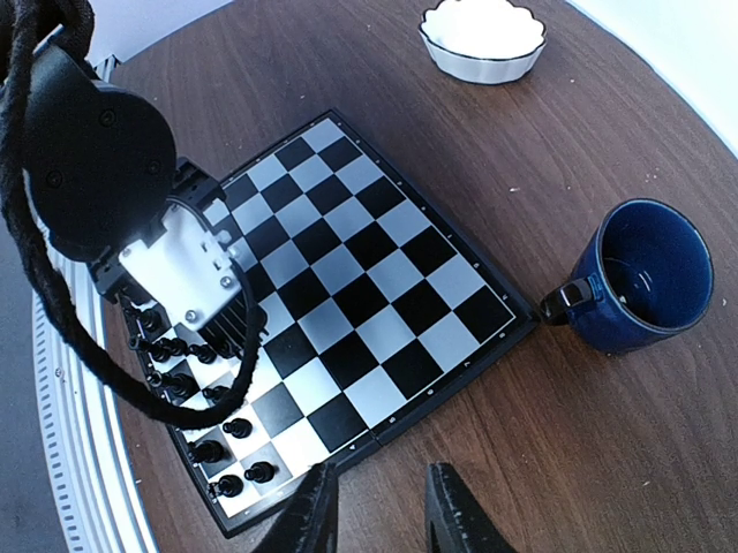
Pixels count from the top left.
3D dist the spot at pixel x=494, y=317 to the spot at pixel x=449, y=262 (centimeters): 5
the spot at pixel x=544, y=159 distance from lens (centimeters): 33
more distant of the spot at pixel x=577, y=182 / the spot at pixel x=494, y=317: spot at pixel x=577, y=182
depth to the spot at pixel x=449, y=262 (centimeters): 29
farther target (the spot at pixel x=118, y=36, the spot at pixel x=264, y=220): spot at pixel x=118, y=36
